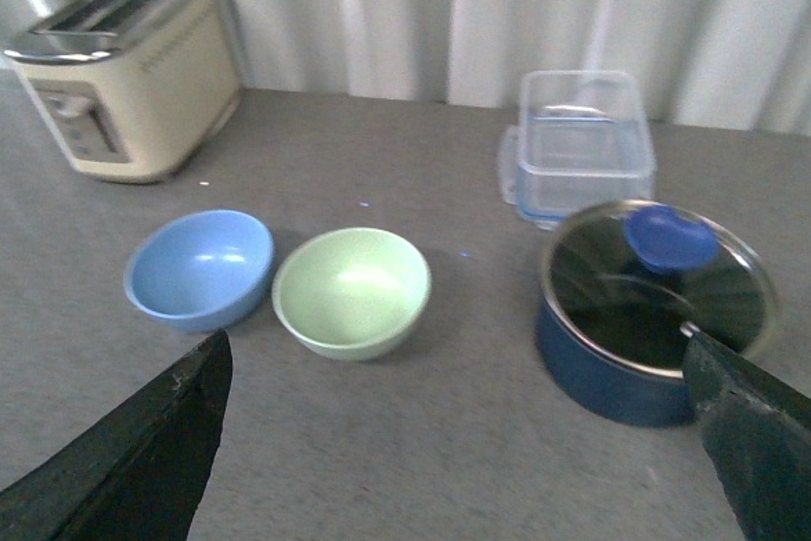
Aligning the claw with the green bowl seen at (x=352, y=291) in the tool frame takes 0.055 m left and 0.246 m down.
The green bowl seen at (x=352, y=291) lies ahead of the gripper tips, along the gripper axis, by 0.342 m.
